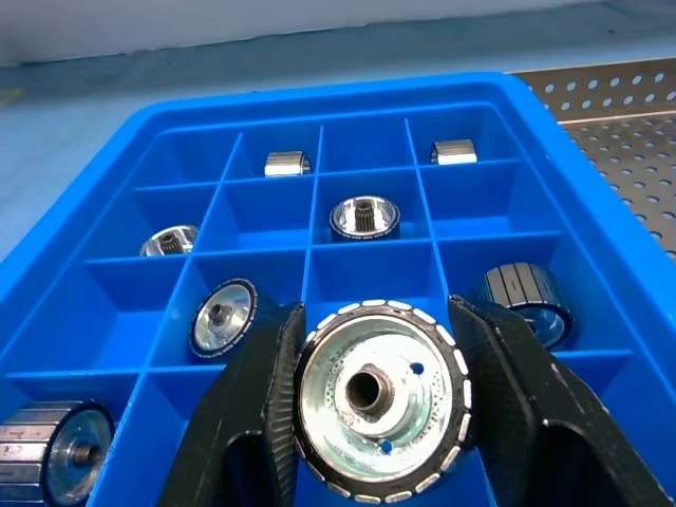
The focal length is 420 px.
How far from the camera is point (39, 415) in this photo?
0.131 metres

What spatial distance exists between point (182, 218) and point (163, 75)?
316 mm

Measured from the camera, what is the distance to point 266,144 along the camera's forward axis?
0.237 m

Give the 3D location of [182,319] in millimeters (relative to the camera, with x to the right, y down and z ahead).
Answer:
(-61, 24, 162)

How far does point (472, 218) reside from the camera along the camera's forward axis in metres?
0.221

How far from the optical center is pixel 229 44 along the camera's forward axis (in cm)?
50.1

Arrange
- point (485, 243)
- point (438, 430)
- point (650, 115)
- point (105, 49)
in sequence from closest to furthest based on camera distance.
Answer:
point (438, 430)
point (485, 243)
point (650, 115)
point (105, 49)

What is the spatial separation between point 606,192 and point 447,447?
4.99 inches

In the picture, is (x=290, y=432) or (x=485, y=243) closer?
(x=290, y=432)

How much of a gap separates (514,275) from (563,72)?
0.219 m

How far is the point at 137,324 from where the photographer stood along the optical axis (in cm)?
19.2

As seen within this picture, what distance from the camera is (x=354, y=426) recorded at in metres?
0.083

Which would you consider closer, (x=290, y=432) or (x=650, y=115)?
(x=290, y=432)

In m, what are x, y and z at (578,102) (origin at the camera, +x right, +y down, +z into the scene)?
(0.180, -0.116, 0.312)

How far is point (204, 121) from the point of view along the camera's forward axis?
0.771 ft

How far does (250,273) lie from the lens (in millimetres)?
181

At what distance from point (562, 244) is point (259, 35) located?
466 millimetres

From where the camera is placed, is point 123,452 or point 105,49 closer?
point 123,452

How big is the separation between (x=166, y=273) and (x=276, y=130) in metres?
0.101

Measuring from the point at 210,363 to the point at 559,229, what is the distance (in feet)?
0.472

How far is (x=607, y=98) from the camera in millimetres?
310

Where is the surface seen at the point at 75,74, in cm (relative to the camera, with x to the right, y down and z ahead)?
(-30.1, -20.9, 47.4)

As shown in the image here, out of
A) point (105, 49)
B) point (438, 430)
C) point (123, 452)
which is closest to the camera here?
point (438, 430)
